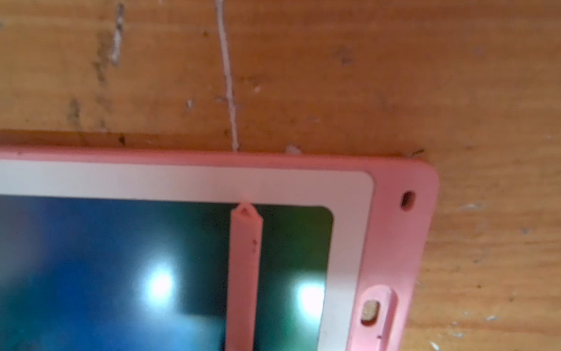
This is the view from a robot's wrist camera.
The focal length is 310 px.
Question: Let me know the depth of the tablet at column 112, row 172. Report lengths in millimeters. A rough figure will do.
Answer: 72 millimeters from the camera.

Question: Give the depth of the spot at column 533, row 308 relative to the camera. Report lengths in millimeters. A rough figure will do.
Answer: 99 millimeters from the camera.

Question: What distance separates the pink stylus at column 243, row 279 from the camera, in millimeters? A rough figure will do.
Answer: That's 83 millimeters.

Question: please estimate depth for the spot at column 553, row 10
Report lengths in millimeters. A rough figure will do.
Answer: Maybe 78 millimeters.

